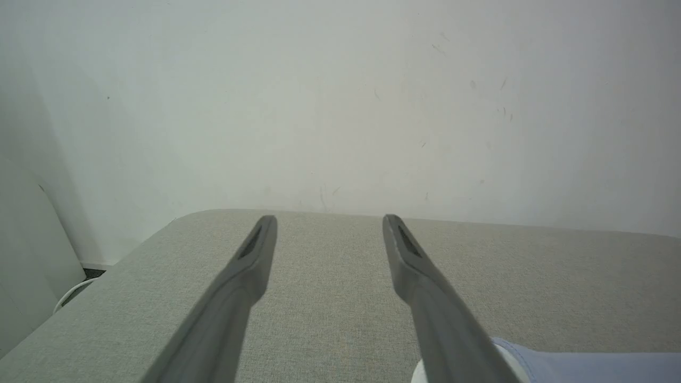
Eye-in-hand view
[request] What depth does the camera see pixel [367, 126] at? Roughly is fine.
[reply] 23 in
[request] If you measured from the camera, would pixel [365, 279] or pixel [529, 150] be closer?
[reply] pixel [365, 279]
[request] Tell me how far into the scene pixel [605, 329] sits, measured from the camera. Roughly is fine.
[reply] 10 in
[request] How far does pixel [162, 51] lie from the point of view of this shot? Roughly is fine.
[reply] 22 in
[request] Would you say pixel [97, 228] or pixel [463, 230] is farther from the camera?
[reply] pixel [97, 228]
